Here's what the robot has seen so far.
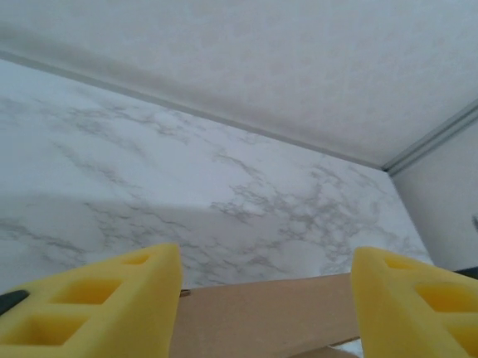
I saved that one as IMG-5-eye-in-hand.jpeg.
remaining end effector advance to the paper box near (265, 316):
2.5 inches
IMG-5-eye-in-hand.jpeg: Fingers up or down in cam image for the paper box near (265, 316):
Down
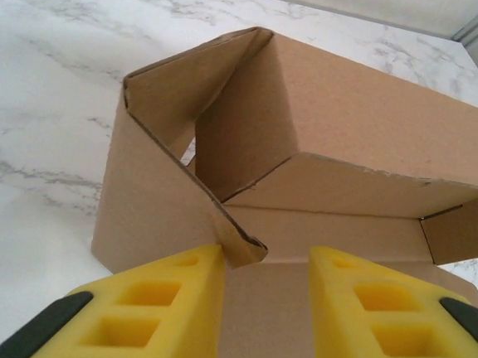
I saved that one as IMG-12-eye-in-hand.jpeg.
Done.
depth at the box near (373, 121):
4.3 inches
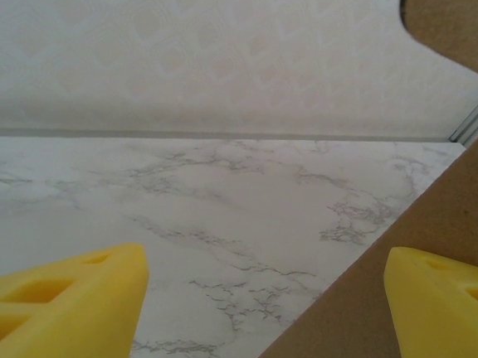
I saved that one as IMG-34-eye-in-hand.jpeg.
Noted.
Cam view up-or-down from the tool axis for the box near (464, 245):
Up
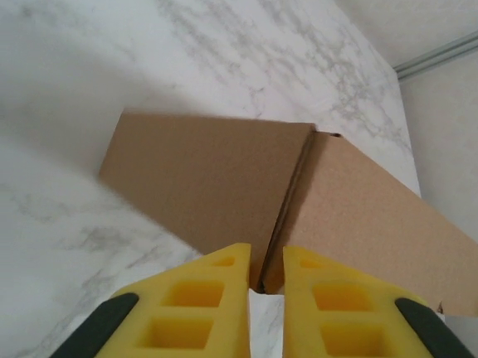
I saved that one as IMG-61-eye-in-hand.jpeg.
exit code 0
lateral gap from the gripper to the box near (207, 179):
0.9 inches left
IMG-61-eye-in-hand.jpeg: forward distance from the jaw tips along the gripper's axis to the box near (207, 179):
1.5 inches
